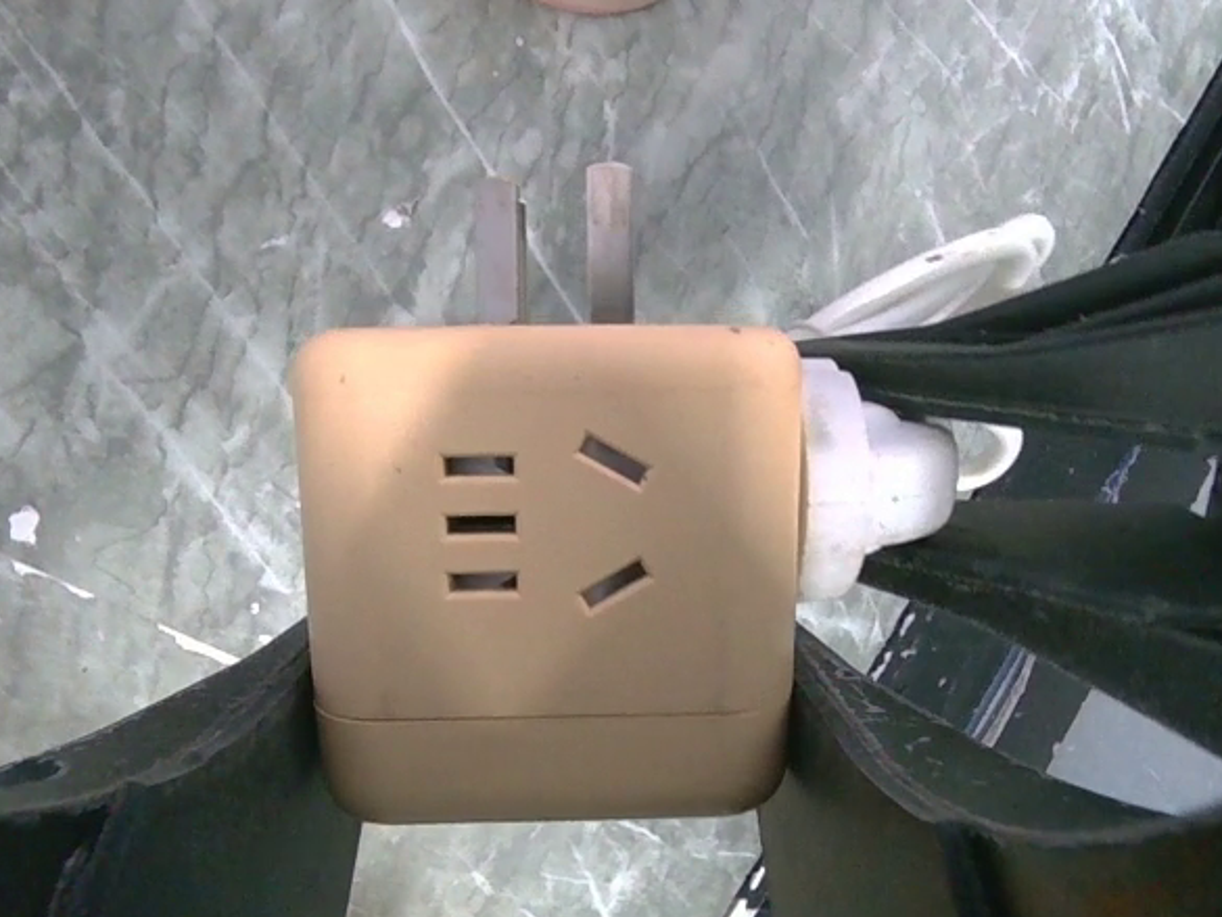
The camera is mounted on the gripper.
Operator: The tan cube socket width?
[A] 0.11 meters [B] 0.03 meters [C] 0.06 meters [D] 0.01 meters
Robot: C
Operator: depth of the tan cube socket
[A] 0.02 meters [B] 0.20 meters [C] 0.05 meters [D] 0.10 meters
Robot: D
